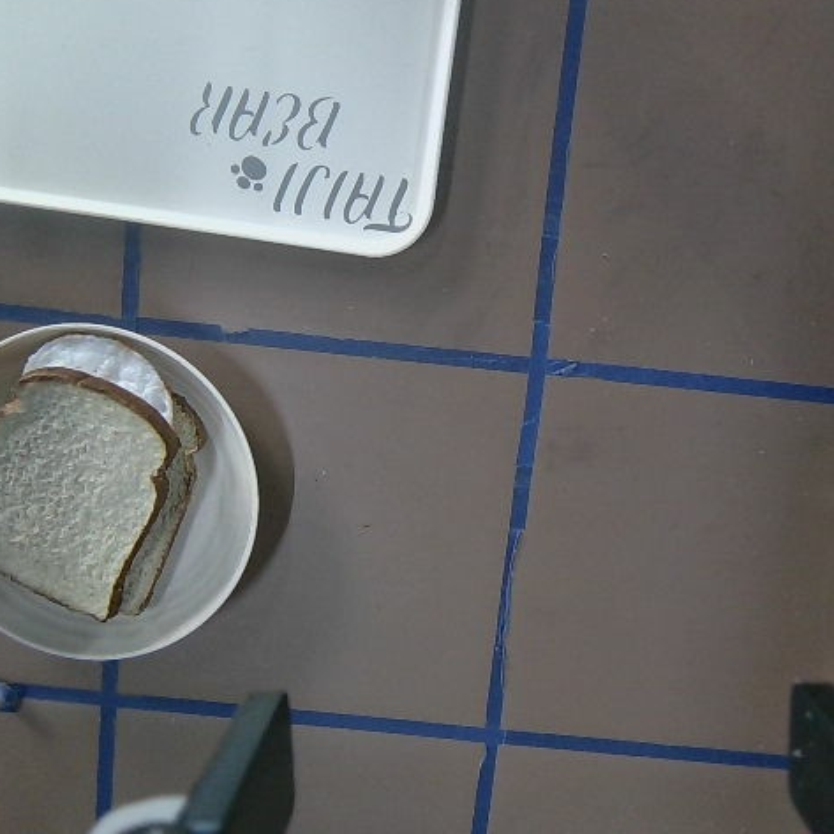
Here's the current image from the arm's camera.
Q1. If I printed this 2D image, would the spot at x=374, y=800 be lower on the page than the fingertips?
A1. yes

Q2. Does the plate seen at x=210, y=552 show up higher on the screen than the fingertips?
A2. yes

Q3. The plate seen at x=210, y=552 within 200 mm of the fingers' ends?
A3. no

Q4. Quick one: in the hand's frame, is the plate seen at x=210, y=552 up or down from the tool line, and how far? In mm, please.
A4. down by 64

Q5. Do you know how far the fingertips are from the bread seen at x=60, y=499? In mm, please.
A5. 386

